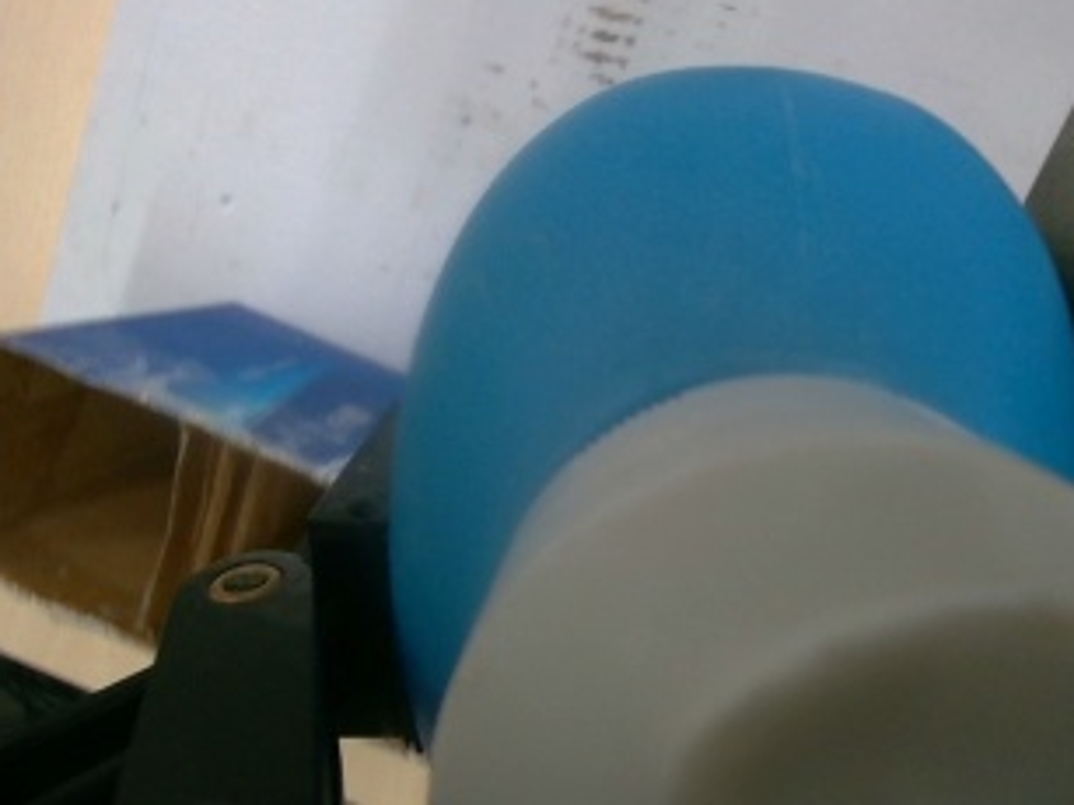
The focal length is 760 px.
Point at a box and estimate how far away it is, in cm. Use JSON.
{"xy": [145, 453], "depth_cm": 42.0}
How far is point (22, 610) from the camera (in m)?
0.527
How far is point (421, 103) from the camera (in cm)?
41.8
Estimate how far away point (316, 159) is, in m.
0.429
